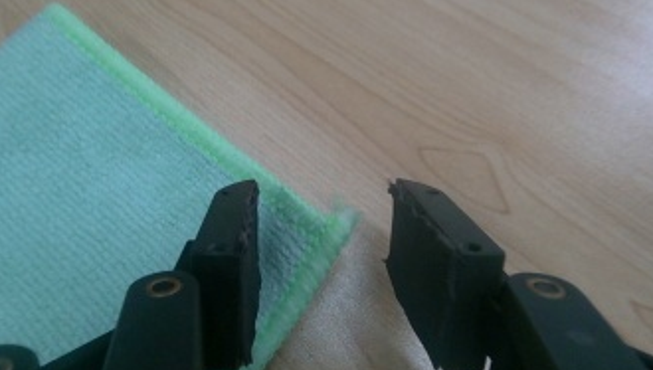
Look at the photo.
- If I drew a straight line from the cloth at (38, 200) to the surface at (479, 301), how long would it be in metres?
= 0.104
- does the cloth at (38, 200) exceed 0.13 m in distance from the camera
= no
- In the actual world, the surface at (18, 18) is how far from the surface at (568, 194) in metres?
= 0.195
